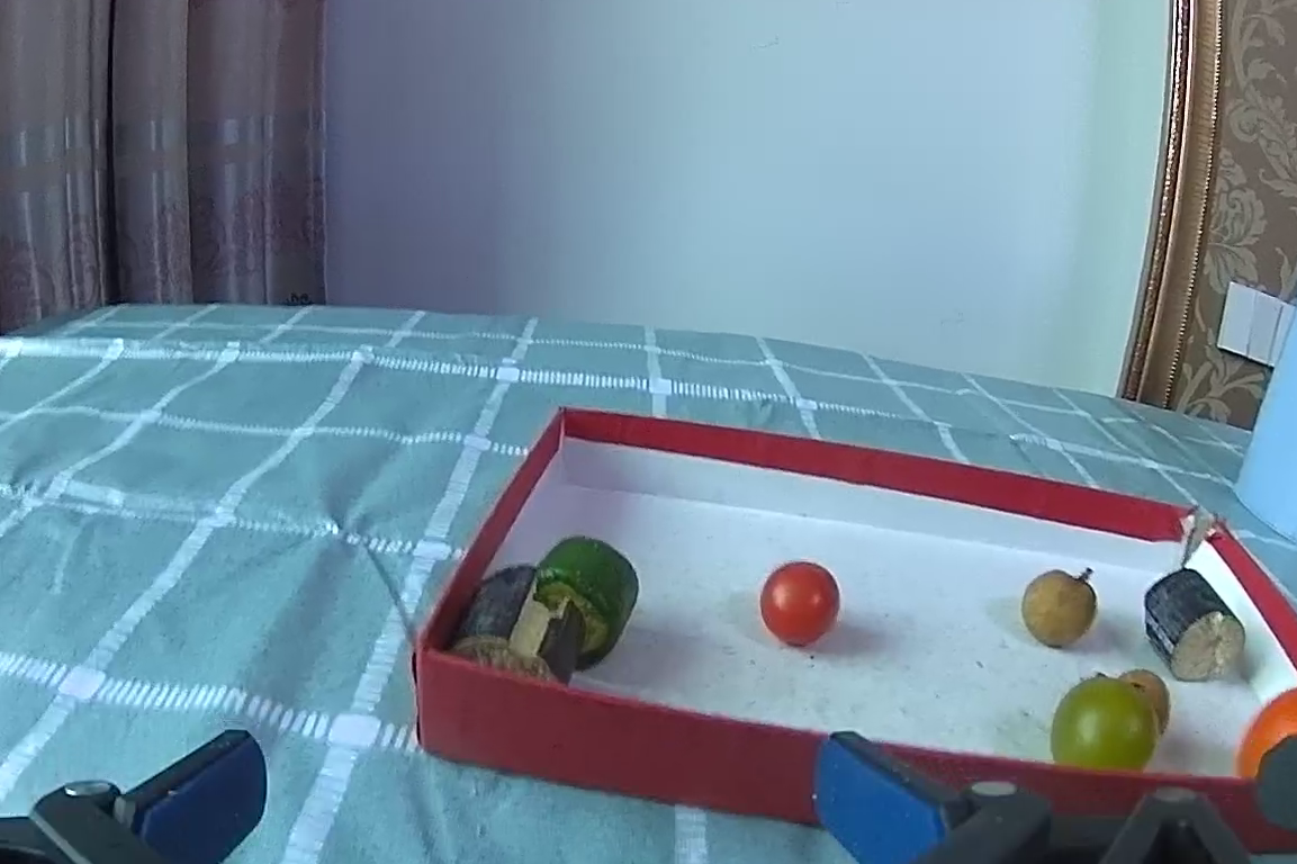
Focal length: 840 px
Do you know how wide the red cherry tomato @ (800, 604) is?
I'd say 0.028 meters.

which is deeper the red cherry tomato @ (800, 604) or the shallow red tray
It's the red cherry tomato.

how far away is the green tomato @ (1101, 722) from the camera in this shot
0.192 meters.

